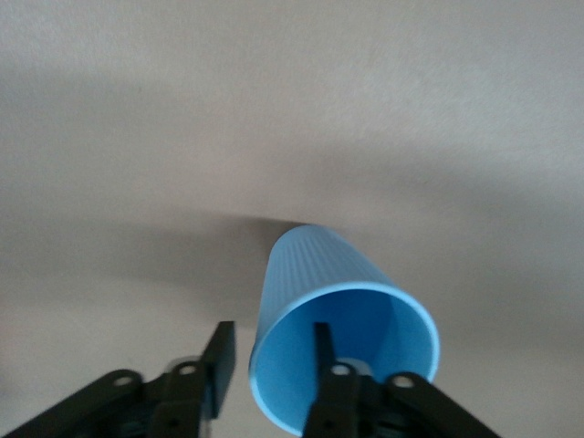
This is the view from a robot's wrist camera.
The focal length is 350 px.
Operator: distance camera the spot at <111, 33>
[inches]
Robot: 7.3 in
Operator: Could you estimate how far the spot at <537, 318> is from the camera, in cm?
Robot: 28.1 cm
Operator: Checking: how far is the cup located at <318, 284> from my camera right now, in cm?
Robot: 12.8 cm
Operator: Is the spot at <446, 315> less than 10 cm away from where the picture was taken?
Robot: no
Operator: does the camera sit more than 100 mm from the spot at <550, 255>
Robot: yes
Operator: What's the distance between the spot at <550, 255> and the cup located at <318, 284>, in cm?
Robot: 22.8 cm
